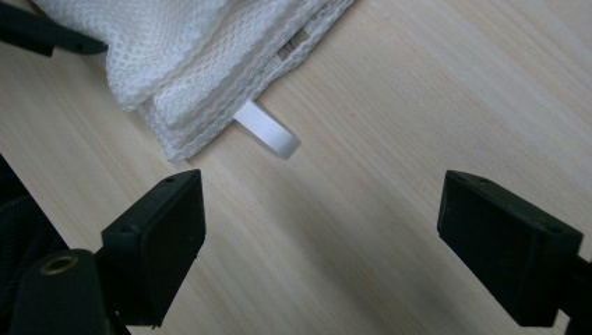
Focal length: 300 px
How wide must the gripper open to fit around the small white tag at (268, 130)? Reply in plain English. Somewhere near 1.0 centimetres.
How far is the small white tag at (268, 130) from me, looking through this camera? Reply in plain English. The depth is 13.6 centimetres.
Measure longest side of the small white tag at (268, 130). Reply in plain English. Approximately 3.1 centimetres.
